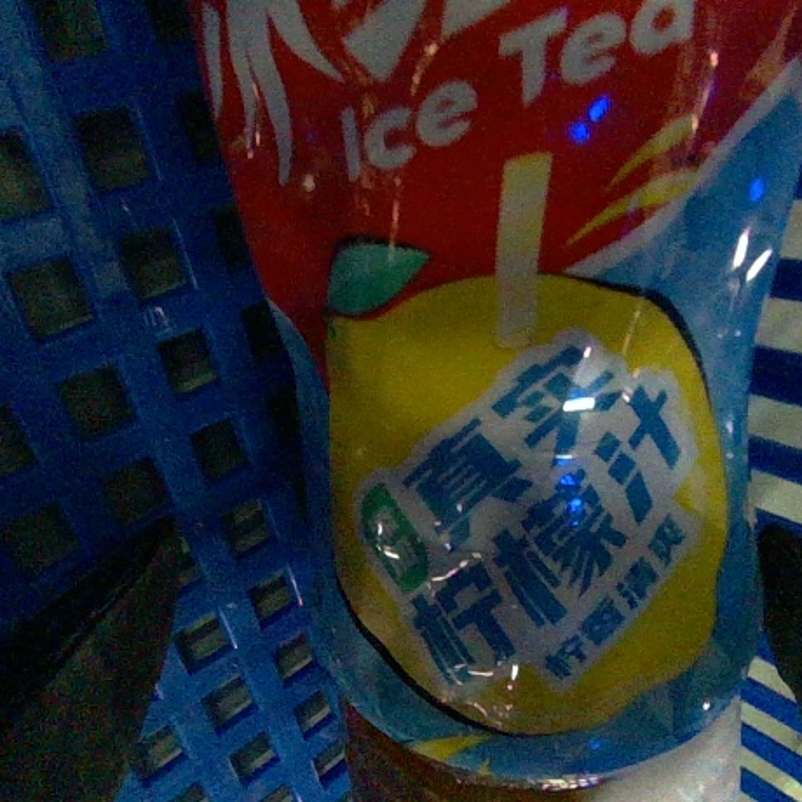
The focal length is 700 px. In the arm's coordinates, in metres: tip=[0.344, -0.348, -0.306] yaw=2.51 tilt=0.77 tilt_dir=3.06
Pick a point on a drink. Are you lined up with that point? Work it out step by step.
Drink: pixel (541, 401)
Spot straight below the gripper: (455, 547)
Gap right in the picture ≈ -0.016 m (as if seen from straight overhead; perspective puts the point's pixel right of the landing spot)
Gap up in the picture ≈ 0.028 m
Picture right, in the arm's axes = (cos(yaw), sin(yaw)) = (cos(2.51), sin(2.51)) = (-0.807, 0.590)
Picture up, in the arm's axes = (-sin(yaw), cos(yaw)) = (-0.590, -0.807)
Move = gap right × picture right + gap up × picture up = -0.016 × (-0.807, 0.590) + 0.028 × (-0.590, -0.807) = (-0.004, -0.032) m
New position = tip + move = (0.344, -0.348) + (-0.004, -0.032) = (0.340, -0.380) m
Length of the move = √((-0.004)² + (-0.032)²) = 0.032 m
Lined up (within 0.02 m)? 0.032 ≥ 0.02, so no
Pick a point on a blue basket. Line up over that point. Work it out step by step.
Blue basket: pixel (18, 314)
Spot straight below the gripper: (455, 547)
Gap right in the picture ≈ -0.049 m
Gap up in the picture ≈ 0.033 m
Picture right, in the arm's axes = (cos(yaw), sin(yaw)) = (cos(2.51), sin(2.51)) = (-0.807, 0.590)
Picture up, in the arm's axes = (-sin(yaw), cos(yaw)) = (-0.590, -0.807)
Move = gap right × picture right + gap up × picture up = -0.049 × (-0.807, 0.590) + 0.033 × (-0.590, -0.807) = (0.020, -0.056) m
New position = tip + move = (0.344, -0.348) + (0.020, -0.056) = (0.364, -0.404) m
Length of the move = √(0.020² + (-0.056)²) = 0.059 m
Lined up to begin with (within 0.02 m)? 0.059 ≥ 0.02, so no
